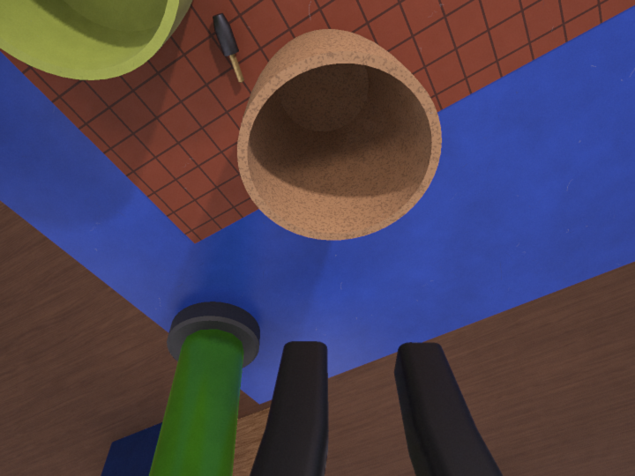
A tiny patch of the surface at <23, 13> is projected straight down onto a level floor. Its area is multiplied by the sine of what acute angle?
approx. 2°
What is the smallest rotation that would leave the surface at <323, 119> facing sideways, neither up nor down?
approx. 90°
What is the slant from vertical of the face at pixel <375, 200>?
approx. 2°
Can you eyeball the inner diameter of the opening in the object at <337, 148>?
approx. 0.085 meters
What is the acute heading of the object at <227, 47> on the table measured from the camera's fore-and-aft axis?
approx. 10°
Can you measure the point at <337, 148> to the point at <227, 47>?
approx. 0.092 meters
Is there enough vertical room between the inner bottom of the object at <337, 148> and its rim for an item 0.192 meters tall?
no
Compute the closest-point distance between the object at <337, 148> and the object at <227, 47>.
approx. 0.017 meters
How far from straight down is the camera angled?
approx. 38°
